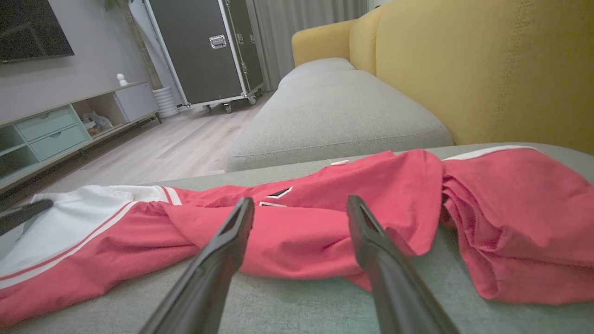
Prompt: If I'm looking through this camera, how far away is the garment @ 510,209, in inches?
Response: 5.9 inches

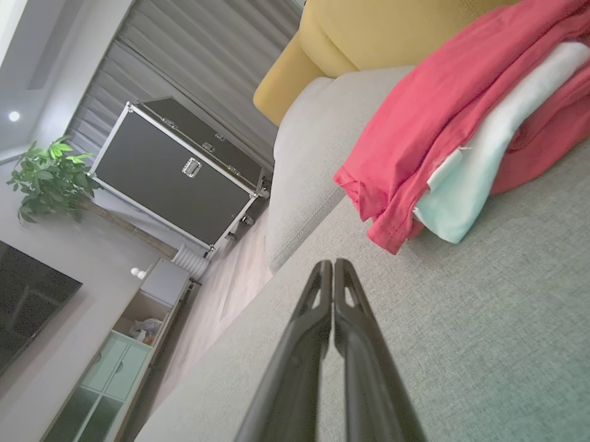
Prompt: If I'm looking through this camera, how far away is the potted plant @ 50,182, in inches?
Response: 113.1 inches

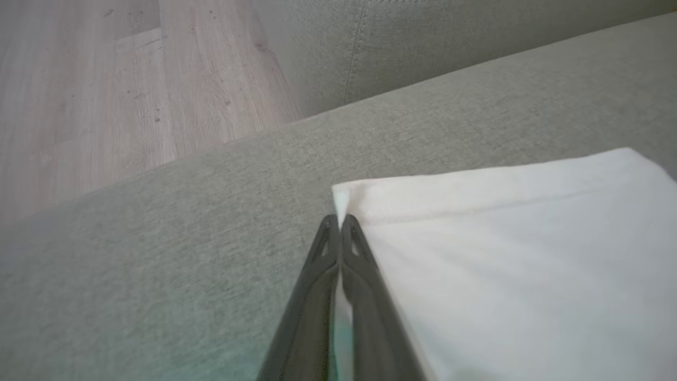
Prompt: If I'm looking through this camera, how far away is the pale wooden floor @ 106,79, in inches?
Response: 23.8 inches

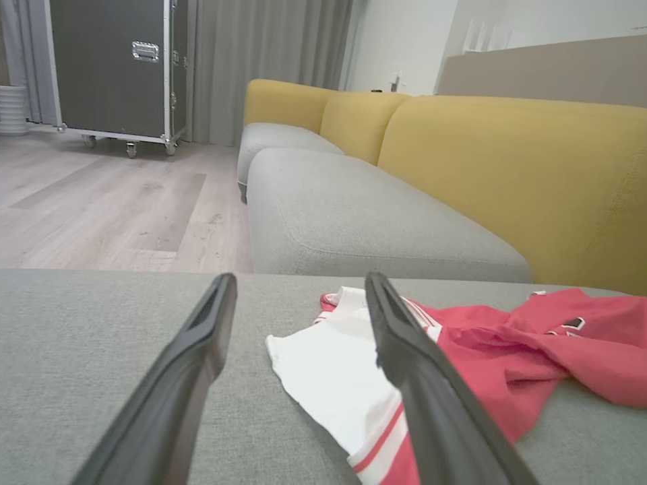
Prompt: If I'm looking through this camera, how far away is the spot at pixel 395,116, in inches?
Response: 60.4 inches

